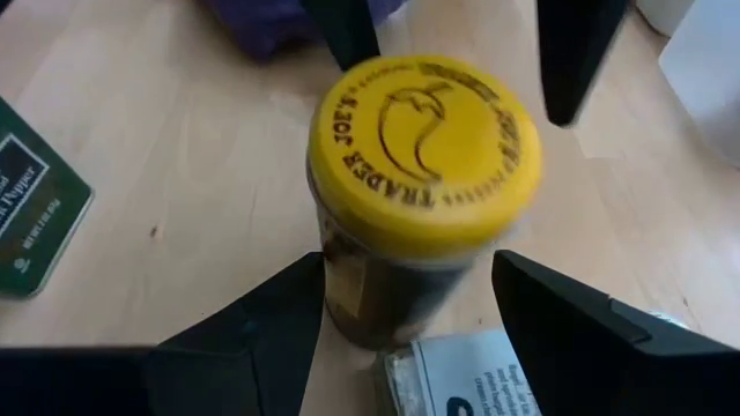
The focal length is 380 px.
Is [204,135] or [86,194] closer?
[86,194]

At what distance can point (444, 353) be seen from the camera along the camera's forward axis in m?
0.120

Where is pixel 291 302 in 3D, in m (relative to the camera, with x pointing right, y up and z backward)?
(-0.016, -0.020, -0.078)

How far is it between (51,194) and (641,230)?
11.66 inches

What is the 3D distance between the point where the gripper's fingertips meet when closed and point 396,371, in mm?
35

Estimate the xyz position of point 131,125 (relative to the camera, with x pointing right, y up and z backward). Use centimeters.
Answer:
(-13.9, 4.6, -21.4)

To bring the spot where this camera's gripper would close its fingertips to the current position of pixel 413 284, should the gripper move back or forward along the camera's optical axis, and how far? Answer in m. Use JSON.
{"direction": "back", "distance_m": 0.023}

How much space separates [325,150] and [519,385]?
3.79 inches

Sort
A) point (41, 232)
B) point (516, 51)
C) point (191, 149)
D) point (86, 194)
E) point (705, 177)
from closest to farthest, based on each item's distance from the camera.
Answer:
point (41, 232)
point (86, 194)
point (191, 149)
point (705, 177)
point (516, 51)

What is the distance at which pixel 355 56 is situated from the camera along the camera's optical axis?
101 millimetres

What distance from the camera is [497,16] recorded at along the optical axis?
310 mm

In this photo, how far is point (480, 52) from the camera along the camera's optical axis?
281 mm

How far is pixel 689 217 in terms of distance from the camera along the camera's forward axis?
212 mm

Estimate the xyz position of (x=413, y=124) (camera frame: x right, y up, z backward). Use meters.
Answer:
(0.009, 0.017, -0.078)

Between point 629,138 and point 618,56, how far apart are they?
3.65 inches

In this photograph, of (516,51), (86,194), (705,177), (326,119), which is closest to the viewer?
(326,119)

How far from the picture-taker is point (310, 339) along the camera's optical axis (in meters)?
0.092

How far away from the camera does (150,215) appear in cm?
18.5

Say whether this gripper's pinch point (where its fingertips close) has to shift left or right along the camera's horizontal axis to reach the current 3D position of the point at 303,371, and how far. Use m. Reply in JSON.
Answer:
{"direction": "left", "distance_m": 0.026}

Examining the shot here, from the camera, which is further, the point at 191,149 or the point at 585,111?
the point at 585,111

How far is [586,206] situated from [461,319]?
0.105m

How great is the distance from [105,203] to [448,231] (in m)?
0.189

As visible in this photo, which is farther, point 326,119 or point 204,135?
point 204,135

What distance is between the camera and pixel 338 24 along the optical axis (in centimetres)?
9.6

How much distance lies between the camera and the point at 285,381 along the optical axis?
0.248ft

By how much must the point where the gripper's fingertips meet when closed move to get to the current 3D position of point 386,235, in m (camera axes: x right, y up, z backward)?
(-0.007, 0.013, 0.039)

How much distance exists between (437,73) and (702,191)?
0.234m
